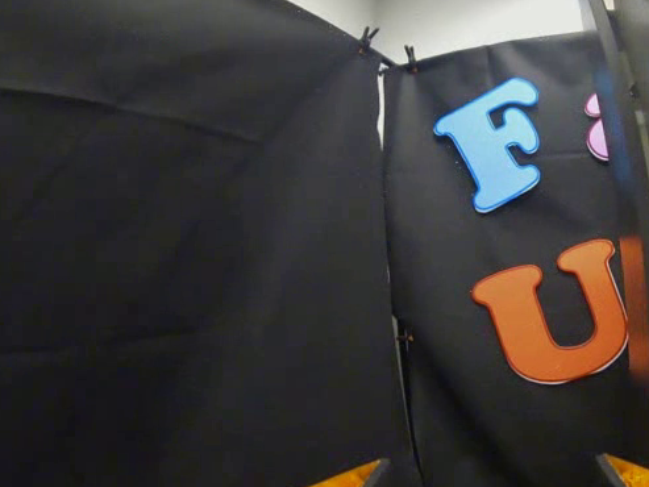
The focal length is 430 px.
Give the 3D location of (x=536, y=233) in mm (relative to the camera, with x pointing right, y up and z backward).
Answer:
(426, 28, -776)

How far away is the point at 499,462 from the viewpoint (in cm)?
74.5

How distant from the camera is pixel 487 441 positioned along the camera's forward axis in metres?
0.77

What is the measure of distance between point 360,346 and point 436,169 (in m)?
0.48

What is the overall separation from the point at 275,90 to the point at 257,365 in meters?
0.56

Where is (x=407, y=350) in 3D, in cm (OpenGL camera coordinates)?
(18.0, -27.6, -91.3)

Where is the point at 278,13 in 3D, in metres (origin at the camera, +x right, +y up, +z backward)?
(-0.152, 0.536, -0.773)

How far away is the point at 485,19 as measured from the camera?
1.22m

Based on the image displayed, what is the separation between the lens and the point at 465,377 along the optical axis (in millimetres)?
819

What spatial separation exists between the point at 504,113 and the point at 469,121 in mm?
85

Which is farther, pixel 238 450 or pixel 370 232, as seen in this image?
pixel 370 232

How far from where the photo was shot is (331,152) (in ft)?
2.85

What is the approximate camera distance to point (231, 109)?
706mm

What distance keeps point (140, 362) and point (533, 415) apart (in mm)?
747

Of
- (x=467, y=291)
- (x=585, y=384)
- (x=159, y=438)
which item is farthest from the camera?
(x=467, y=291)

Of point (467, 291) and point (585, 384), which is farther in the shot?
point (467, 291)

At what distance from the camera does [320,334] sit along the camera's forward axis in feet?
2.56

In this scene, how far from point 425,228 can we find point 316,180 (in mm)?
276

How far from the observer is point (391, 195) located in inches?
38.39

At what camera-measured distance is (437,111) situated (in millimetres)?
951

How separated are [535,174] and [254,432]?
78.8 cm

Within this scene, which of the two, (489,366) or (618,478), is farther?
(489,366)

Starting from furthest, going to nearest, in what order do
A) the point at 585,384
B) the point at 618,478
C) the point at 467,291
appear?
the point at 467,291 → the point at 585,384 → the point at 618,478
